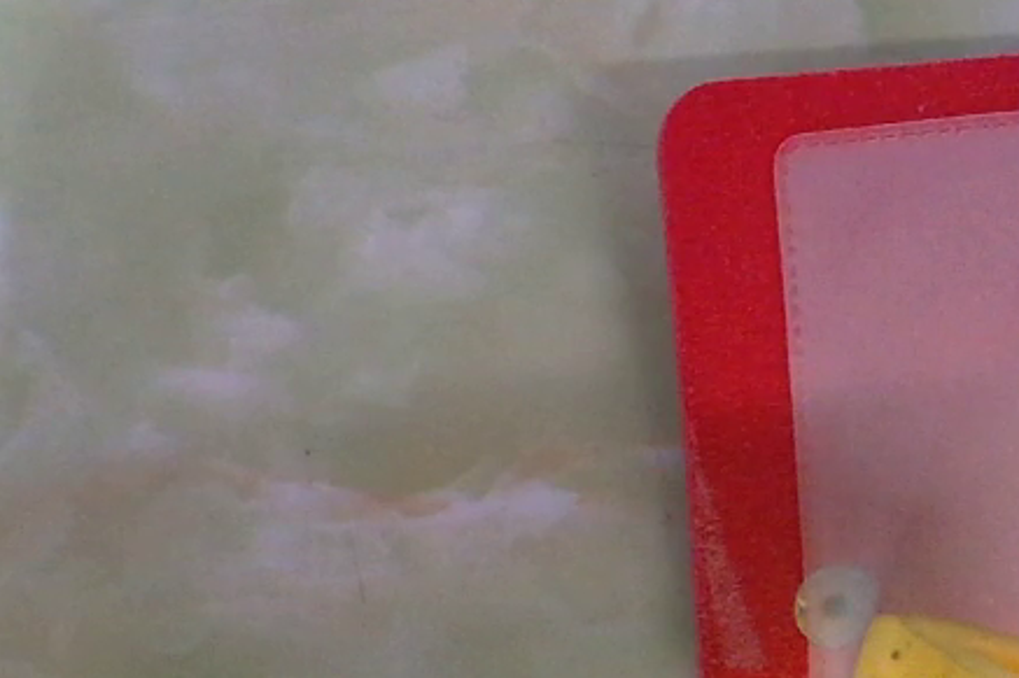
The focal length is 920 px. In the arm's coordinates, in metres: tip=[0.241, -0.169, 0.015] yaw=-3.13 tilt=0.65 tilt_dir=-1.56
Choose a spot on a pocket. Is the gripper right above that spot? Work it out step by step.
Pocket: at (971, 343)
Where the gripper would land: (397, 599)
Gap right in the picture ≈ 0.060 m
Gap up in the picture ≈ 0.027 m
Picture right, in the arm's axes = (cos(yaw), sin(yaw)) = (cos(-3.13), sin(-3.13)) = (-1.000, -0.012)
Picture up, in the arm's axes = (-sin(yaw), cos(yaw)) = (0.012, -1.000)
Move = gap right · picture right + gap up · picture up = 0.060 · (-1.000, -0.012) + 0.027 · (0.012, -1.000) = (-0.060, -0.028) m
Target = tip + move = (0.241, -0.169) + (-0.060, -0.028) = (0.181, -0.197) m
Length of the move = √((-0.060)² + (-0.028)²) = 0.066 m
Lined up (within 0.02 m)? 0.066 ≥ 0.02, so no
